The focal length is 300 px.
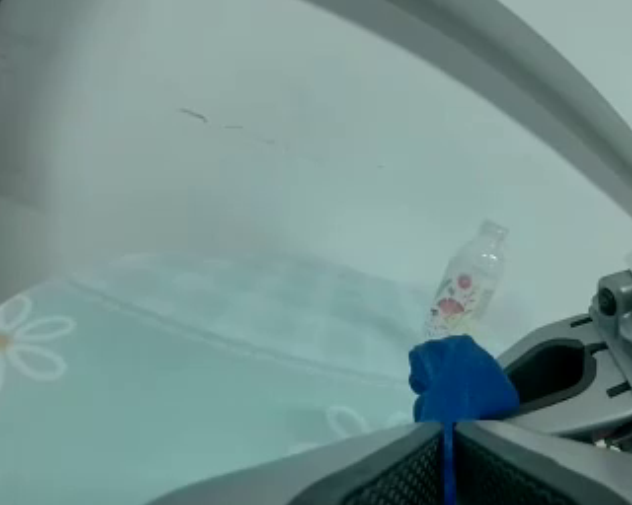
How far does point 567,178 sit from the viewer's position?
724mm

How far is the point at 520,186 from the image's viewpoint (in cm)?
73.3

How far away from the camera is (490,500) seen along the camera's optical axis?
60 mm

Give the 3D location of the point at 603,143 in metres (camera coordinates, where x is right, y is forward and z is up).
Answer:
(0.927, 0.672, 0.422)

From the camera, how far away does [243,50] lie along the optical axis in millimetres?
656

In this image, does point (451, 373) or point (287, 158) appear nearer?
point (451, 373)

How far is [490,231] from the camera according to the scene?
357mm

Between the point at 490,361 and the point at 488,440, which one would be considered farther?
the point at 490,361

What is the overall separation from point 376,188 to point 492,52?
0.510 m

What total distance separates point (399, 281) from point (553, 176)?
0.607 m

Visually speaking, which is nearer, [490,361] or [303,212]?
[490,361]

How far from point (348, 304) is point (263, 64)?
0.566 metres

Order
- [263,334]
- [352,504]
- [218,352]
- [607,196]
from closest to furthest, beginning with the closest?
[352,504]
[218,352]
[263,334]
[607,196]

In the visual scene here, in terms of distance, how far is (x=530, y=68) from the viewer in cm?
62.2

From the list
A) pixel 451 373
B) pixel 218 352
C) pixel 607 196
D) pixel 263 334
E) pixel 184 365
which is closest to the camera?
pixel 451 373

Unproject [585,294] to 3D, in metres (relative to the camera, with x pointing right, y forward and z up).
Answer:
(1.032, 0.833, -0.159)

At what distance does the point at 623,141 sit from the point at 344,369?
3.611ft

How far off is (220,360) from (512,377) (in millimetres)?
282

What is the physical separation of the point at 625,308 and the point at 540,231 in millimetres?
867

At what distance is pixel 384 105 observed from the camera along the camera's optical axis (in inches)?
27.08

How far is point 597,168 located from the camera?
2.335 feet

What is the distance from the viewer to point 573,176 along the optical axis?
28.37 inches

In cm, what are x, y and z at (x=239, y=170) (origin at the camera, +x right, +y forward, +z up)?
(-17.9, 72.5, 18.6)
